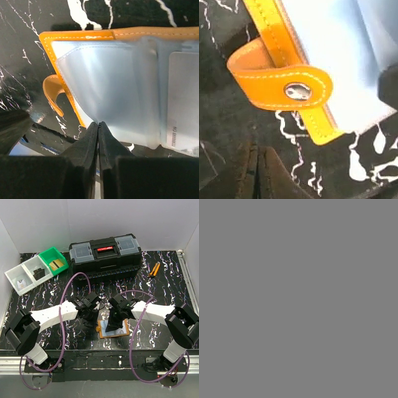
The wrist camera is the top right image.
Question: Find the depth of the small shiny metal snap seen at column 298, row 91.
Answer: about 15.0 centimetres

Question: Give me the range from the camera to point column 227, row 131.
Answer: about 18.8 centimetres

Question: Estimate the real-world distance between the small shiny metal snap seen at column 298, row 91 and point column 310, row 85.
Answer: about 0.6 centimetres

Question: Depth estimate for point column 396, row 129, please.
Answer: about 22.5 centimetres

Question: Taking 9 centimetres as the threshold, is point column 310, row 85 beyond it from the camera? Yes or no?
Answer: yes

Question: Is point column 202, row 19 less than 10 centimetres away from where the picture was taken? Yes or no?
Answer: no

